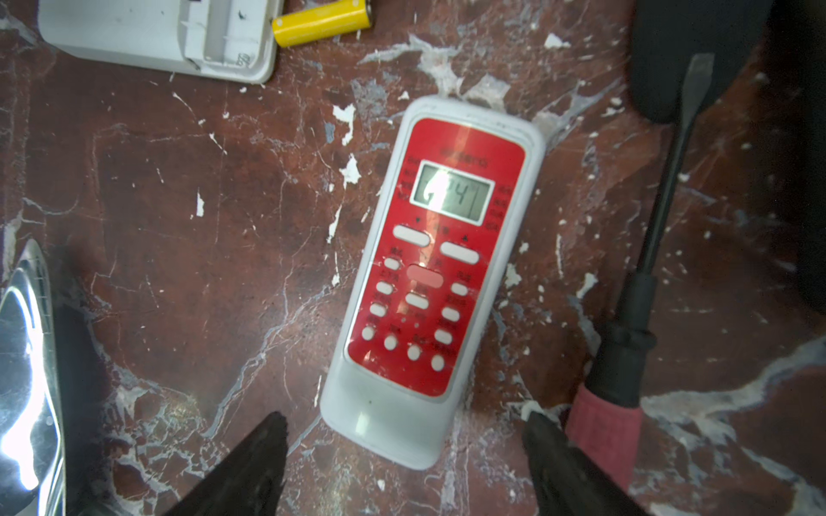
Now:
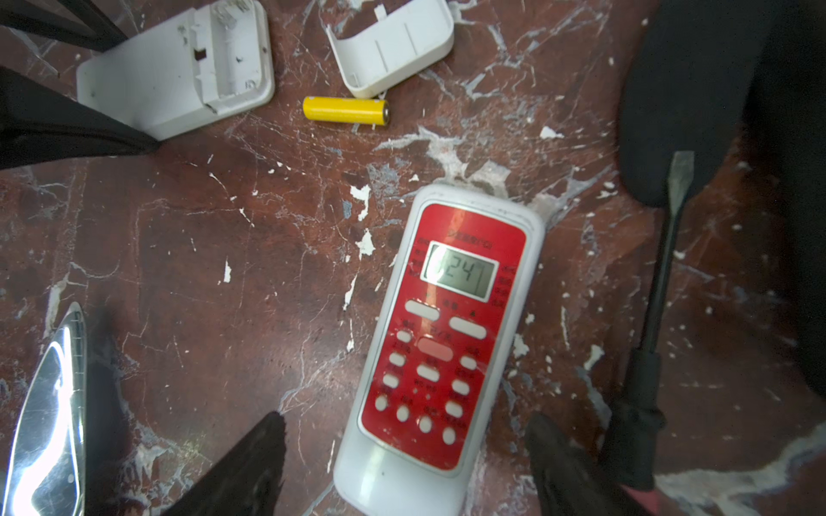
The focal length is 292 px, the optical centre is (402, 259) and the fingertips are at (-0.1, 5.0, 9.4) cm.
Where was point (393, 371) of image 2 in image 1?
[380, 300]
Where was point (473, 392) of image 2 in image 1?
[463, 319]
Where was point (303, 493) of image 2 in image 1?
[291, 427]
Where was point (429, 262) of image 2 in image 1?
[420, 184]
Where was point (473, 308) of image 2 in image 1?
[465, 233]
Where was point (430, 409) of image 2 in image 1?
[419, 337]
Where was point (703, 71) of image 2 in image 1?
out of view
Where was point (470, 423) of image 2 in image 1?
[460, 350]
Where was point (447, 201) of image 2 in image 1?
[440, 114]
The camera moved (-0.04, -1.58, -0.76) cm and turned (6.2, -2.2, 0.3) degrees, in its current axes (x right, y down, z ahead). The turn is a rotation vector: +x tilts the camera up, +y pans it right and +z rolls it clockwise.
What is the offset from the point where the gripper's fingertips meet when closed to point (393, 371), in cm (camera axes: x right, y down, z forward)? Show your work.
In image 1: (380, 300)
Lens distortion: small, but non-square pixels can throw off triangulation
Depth by eye ≈ 12.0 cm
Right of the camera ≈ -0.4 cm
Down from the camera ≈ 4.3 cm
Offset = (right, down, depth) - fingertips = (-0.4, 4.3, 12.0) - (-0.1, 5.0, 9.4) = (-0.3, -0.7, 2.6) cm
Would the fingertips close on that exact spot? no
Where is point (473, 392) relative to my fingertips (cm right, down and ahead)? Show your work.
In image 1: (463, 319)
Lens distortion: small, but non-square pixels can throw off triangulation
Depth by eye ≈ 11.2 cm
Right of the camera ≈ 2.7 cm
Down from the camera ≈ 4.8 cm
Offset = (right, down, depth) - fingertips = (2.7, 4.8, 11.2) - (-0.1, 5.0, 9.4) = (2.8, -0.2, 1.8) cm
Would the fingertips close on that exact spot? no
